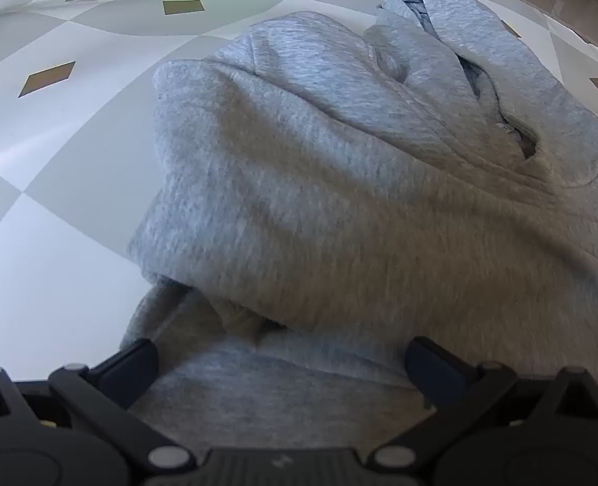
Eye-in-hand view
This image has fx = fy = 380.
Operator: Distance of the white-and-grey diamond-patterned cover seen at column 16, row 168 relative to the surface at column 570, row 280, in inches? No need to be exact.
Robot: 12
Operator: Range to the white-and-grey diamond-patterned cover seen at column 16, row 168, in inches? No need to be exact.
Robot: 7
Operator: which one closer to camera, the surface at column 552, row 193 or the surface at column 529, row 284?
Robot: surface at column 529, row 284
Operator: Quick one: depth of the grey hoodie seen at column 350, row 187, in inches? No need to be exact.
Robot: 6
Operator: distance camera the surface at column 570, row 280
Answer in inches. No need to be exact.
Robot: 6
